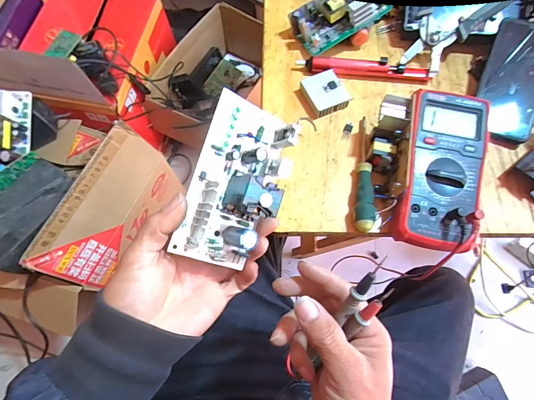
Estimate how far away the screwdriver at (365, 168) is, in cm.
37.3
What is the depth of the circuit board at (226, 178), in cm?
26.5
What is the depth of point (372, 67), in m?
0.413
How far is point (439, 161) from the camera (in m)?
0.326
